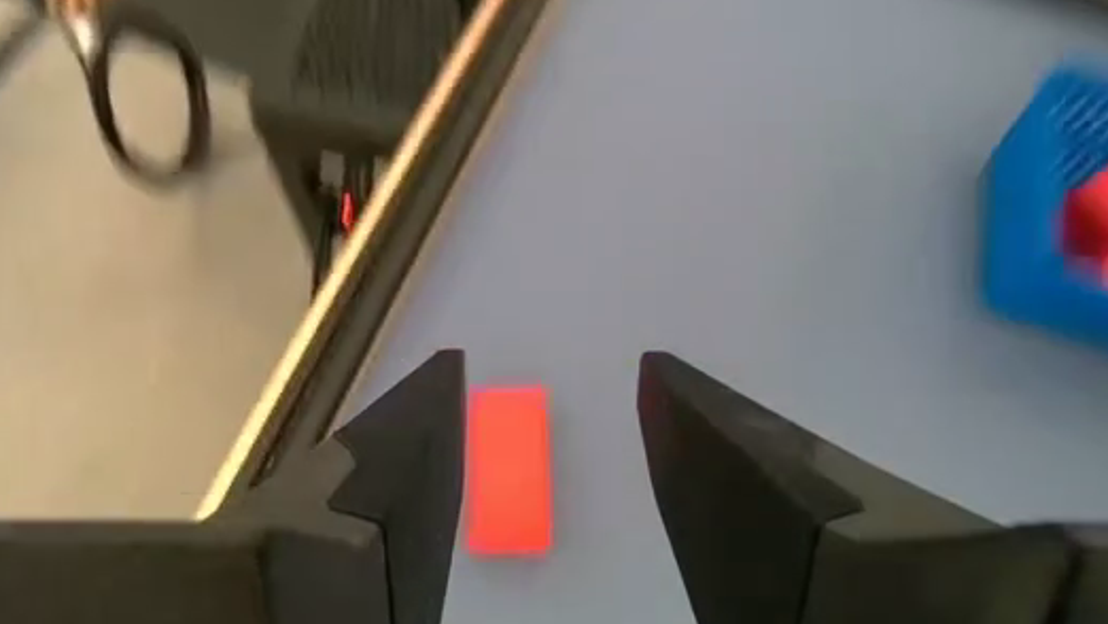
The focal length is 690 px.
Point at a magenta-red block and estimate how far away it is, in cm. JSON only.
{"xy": [512, 465], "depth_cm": 26.1}
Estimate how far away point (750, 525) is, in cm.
7.0
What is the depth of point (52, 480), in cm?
105.8
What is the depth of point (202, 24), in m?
1.45
